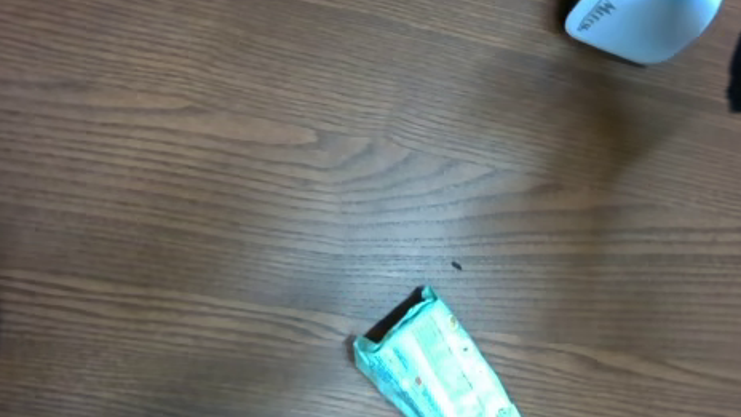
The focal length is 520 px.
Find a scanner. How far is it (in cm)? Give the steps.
Location: (633, 15)
Opposite edges: (561, 25), (708, 25)
Apparent span = 708 - 561 = 147 px
Physical span ~ 9.8 cm
Distance = focal length * physical span / apparent span = 520 * 9.8 / 147 = 34.7 cm
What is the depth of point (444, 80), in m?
0.374
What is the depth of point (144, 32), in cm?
33.4
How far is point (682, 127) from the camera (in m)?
0.413
